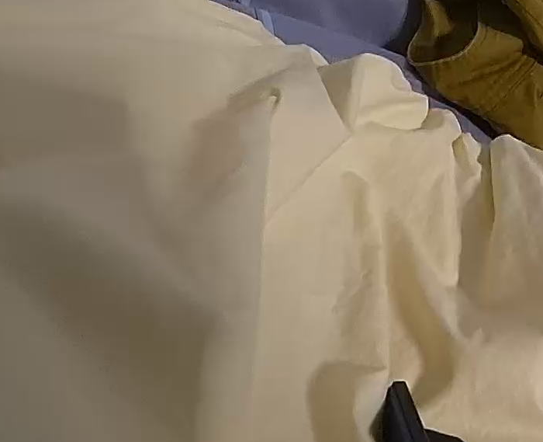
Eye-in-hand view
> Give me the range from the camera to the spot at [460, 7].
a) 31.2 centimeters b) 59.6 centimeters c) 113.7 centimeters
a) 31.2 centimeters
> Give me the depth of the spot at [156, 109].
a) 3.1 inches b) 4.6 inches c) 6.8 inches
b) 4.6 inches
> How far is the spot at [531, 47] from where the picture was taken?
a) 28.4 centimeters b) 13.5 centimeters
a) 28.4 centimeters
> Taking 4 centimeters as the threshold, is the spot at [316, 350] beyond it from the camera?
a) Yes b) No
a) Yes
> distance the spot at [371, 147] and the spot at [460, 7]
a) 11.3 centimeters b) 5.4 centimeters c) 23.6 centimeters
c) 23.6 centimeters
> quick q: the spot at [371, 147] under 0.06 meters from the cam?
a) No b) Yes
a) No
